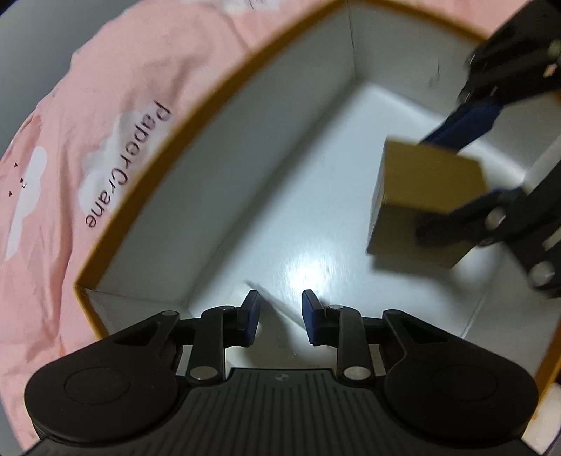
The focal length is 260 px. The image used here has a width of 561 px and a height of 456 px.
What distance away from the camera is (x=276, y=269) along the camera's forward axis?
0.580ft

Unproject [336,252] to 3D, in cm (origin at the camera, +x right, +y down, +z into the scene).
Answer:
(3.6, 1.3, 17.2)

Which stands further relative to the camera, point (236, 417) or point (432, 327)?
point (432, 327)

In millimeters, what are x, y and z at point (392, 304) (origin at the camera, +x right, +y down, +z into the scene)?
(72, 46, 155)

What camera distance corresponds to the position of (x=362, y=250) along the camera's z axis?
168 millimetres

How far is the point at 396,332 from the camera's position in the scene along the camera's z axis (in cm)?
7.8

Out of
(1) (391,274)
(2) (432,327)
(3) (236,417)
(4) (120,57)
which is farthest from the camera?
(4) (120,57)

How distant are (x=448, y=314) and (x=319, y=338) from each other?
0.107 m

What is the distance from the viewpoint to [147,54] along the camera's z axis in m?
0.222

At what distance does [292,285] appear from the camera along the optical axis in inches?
6.76

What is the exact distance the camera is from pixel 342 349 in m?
0.072

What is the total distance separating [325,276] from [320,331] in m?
0.071

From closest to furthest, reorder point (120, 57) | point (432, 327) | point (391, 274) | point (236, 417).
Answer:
point (236, 417)
point (432, 327)
point (391, 274)
point (120, 57)

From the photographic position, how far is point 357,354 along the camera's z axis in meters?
0.068

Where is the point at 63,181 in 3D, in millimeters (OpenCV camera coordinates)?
(-280, -66, 243)

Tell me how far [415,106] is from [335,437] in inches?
9.24

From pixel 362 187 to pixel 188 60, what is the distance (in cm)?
23.2

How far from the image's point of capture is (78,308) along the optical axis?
198mm

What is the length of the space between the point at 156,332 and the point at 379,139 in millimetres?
193

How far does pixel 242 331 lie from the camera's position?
0.098m

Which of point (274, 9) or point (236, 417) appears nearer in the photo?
point (236, 417)

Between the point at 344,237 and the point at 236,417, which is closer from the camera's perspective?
the point at 236,417

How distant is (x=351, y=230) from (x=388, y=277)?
0.041 metres
